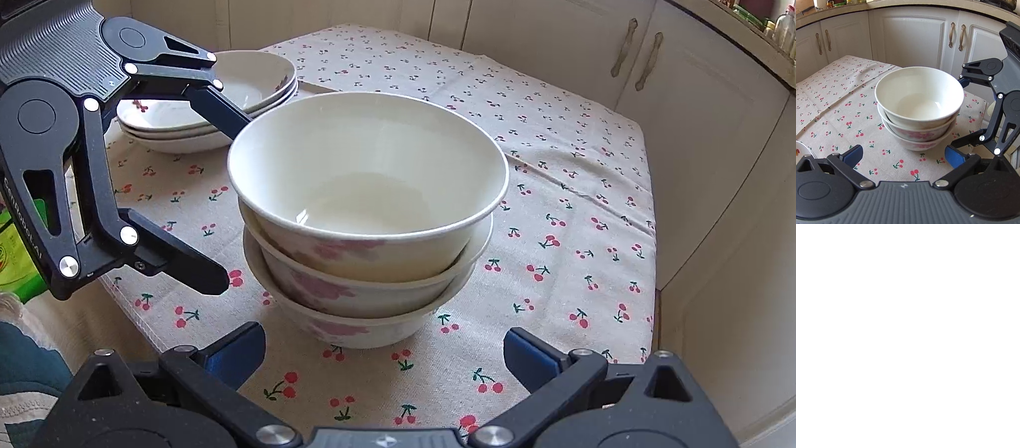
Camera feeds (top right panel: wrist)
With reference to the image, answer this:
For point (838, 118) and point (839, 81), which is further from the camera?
point (839, 81)

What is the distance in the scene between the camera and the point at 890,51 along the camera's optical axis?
0.838 meters

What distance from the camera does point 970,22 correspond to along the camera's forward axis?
441mm

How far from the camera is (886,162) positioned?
18.0 cm

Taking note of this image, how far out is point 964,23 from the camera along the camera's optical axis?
46.2 cm

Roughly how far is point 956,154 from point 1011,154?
1019mm

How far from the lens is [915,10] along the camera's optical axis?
546 mm

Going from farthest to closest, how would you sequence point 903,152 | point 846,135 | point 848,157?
1. point 846,135
2. point 903,152
3. point 848,157

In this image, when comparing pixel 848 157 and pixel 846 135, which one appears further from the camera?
pixel 846 135

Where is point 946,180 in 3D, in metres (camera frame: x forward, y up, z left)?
(0.061, -0.037, -0.022)

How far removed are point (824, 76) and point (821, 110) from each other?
202mm

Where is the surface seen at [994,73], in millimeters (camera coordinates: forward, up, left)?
(160, 60, -134)

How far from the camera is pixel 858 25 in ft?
2.300

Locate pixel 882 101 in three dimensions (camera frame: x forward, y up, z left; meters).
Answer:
(0.158, 0.012, 0.032)

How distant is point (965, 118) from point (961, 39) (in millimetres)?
472

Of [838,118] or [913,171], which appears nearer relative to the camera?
[913,171]

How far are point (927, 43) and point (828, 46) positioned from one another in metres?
0.599

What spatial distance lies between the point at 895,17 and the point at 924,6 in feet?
0.679

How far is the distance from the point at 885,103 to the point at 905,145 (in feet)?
0.205

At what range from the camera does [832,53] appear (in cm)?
64.4

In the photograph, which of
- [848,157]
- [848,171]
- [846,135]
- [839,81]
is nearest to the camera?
[848,171]

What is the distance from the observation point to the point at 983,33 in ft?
1.445

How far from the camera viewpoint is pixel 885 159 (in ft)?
0.605
